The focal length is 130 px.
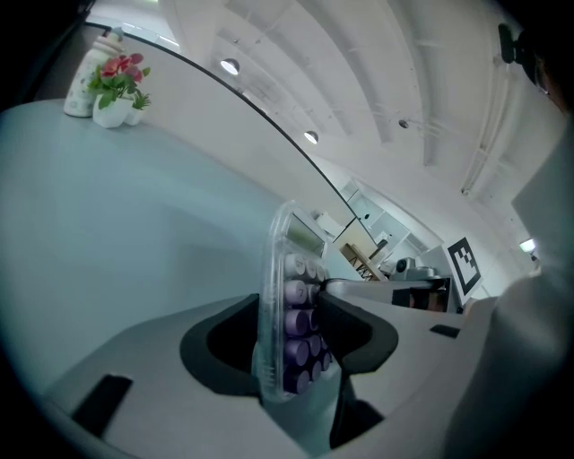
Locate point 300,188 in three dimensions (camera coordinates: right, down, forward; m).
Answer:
(0.071, -0.209, 0.724)

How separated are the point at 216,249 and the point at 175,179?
0.166 meters

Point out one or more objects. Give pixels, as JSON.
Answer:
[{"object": "calculator", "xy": [287, 306]}]

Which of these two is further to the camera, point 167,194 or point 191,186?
point 191,186

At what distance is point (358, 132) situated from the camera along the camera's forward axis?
11.266ft

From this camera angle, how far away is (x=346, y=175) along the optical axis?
4.058 meters

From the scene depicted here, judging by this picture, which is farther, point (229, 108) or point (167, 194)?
point (229, 108)

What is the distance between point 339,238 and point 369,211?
4.300m

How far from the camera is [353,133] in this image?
3.612 m

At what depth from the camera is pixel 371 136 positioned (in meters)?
3.228

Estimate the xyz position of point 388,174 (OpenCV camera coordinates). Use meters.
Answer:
(2.732, -1.422, 3.036)

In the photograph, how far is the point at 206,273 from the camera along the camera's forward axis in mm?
127

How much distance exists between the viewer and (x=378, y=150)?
3.300 meters

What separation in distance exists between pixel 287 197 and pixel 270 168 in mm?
188

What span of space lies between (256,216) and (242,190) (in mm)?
131

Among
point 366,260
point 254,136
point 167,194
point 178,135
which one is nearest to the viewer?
point 167,194

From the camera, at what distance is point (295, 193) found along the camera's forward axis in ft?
2.384

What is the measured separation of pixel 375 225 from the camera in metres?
4.372
